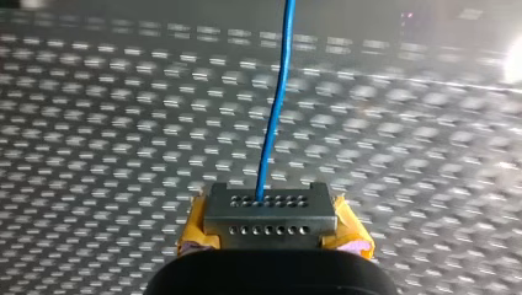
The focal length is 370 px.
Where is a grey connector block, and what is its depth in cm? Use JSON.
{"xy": [283, 223], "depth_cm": 11.3}
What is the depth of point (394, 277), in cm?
25.2
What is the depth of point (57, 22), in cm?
25.2
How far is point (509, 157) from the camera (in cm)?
20.9
